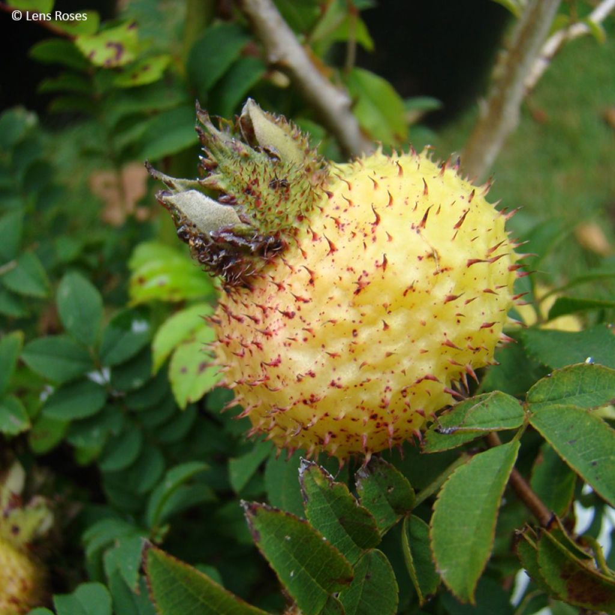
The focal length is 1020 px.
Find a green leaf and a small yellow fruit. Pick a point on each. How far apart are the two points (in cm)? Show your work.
Green leaf: at (469, 518), depth ≈ 11.6 cm
Small yellow fruit: at (357, 295), depth ≈ 12.9 cm
Difference across the image ≈ 2.8 cm
Depth difference = 12.9 - 11.6 = 1.3 cm
Total distance = √(difference across the image² + depth difference²) = √(2.8² + 1.3²) = 3.1 cm
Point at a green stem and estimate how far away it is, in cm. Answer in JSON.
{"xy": [440, 480], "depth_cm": 13.2}
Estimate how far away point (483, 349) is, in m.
0.13
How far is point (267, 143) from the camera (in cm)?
13.6
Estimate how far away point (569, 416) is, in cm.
12.3
